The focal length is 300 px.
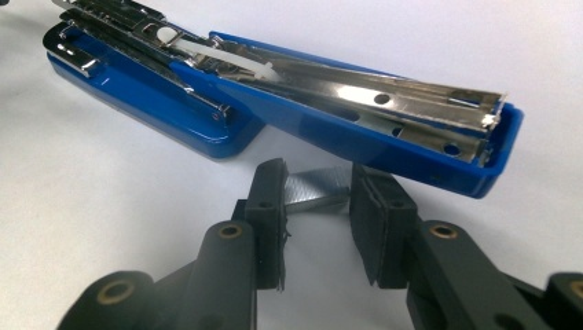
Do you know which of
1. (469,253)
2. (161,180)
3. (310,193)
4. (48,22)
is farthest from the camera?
(48,22)

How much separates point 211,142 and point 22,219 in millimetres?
80

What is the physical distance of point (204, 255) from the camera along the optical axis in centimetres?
6.1

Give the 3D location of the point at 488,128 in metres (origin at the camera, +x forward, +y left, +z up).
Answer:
(0.067, -0.044, 0.008)

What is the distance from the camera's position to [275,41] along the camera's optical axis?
6.64 inches

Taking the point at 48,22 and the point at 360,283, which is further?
the point at 48,22

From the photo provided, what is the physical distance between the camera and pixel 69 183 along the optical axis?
12.6 centimetres

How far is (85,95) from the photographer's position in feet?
0.51

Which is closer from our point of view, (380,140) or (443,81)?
(380,140)

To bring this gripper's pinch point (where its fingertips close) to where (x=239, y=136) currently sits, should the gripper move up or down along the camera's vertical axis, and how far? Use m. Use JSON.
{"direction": "up", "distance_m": 0.018}

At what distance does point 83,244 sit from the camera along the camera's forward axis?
0.11m

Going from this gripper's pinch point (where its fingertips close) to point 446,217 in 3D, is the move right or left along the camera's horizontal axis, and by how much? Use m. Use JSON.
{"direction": "right", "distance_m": 0.048}

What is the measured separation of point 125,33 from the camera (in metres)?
0.13

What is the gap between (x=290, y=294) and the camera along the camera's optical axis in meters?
0.10

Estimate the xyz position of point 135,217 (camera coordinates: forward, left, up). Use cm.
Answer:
(11.5, 6.0, -2.1)

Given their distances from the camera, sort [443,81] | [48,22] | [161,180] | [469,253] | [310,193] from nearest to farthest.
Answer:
1. [469,253]
2. [310,193]
3. [161,180]
4. [443,81]
5. [48,22]

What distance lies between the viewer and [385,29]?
0.555 feet

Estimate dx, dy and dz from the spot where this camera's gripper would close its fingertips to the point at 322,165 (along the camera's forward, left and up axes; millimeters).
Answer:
(11, -4, 6)

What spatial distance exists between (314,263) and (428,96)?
6.4 centimetres

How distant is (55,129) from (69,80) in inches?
1.28

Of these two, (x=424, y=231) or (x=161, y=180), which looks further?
(x=161, y=180)

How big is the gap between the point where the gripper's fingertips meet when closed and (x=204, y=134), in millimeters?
49

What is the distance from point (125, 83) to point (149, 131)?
0.03 m

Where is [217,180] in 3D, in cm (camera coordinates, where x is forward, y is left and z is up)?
(12.2, 3.0, -0.7)

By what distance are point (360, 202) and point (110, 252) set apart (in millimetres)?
92

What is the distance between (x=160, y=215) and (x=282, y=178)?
0.06 metres

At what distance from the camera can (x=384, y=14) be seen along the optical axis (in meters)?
0.18
